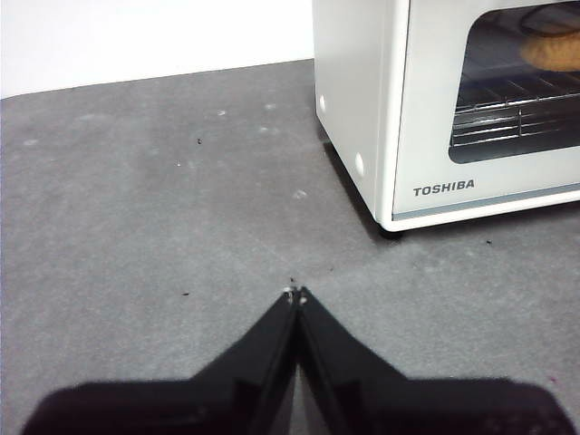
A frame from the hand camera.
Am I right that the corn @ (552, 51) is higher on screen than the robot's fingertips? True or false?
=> true
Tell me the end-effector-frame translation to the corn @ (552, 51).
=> 15.3cm to the right / 7.8cm up / 16.3cm forward
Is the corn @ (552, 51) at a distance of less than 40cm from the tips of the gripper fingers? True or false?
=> true
